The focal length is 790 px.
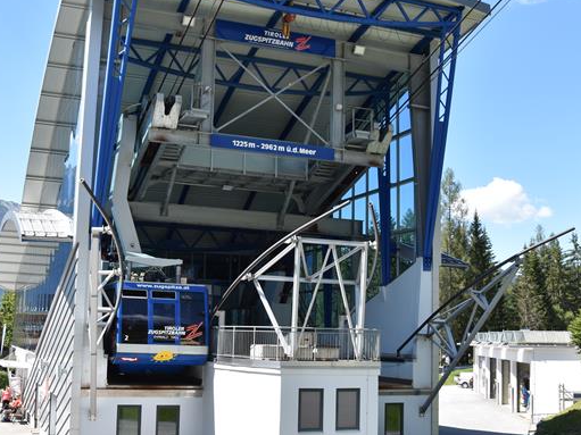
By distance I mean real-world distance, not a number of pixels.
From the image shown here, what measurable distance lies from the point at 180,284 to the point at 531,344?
2800 centimetres

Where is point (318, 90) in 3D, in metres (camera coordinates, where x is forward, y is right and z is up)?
(35.57, 1.26, 5.71)

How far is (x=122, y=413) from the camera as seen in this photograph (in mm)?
25263

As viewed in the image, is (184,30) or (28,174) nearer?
(184,30)

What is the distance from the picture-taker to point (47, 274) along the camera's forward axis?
43624mm

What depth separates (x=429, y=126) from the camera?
33.0 meters

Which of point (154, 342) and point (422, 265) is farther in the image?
point (422, 265)

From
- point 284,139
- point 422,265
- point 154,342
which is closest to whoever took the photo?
point 154,342

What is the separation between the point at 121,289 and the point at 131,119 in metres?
12.5

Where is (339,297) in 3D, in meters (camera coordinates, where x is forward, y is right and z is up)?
(40.07, 2.45, -4.01)

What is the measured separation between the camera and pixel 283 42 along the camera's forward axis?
96.9 ft

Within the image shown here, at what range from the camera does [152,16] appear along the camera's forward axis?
30043 mm

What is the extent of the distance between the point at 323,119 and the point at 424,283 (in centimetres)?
1018

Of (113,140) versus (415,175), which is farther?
(415,175)

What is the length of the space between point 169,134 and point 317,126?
11.1 meters

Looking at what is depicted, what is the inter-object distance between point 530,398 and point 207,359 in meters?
25.6

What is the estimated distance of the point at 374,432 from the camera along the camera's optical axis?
76.6ft

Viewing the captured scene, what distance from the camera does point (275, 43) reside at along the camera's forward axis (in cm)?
2940

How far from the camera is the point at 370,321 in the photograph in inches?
1370

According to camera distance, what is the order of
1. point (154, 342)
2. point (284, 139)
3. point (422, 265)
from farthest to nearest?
point (284, 139) > point (422, 265) > point (154, 342)

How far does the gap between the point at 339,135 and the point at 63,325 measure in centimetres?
1266

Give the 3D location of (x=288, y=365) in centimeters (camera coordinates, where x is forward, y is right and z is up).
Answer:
(2236, -7, -417)

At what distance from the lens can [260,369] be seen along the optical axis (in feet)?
76.1
